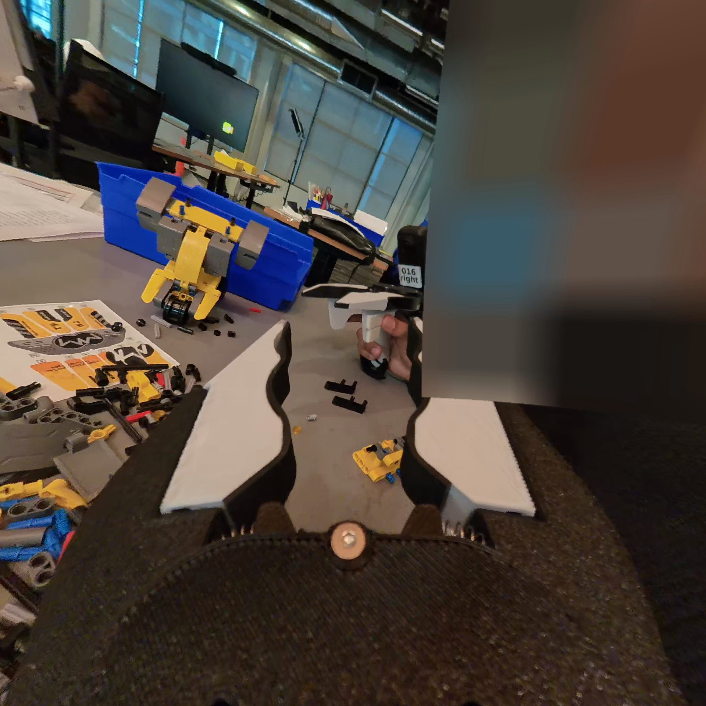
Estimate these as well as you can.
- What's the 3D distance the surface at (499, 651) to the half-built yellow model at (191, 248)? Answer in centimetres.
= 37.1
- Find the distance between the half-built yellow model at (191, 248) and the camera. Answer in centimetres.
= 31.7
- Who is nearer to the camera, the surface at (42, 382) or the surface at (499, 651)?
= surface at (499, 651)
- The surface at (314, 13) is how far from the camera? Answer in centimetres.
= 385.8
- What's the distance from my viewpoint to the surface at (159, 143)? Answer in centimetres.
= 238.5
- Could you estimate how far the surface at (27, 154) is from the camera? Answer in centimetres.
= 147.8
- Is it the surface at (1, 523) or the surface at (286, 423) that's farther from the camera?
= surface at (1, 523)
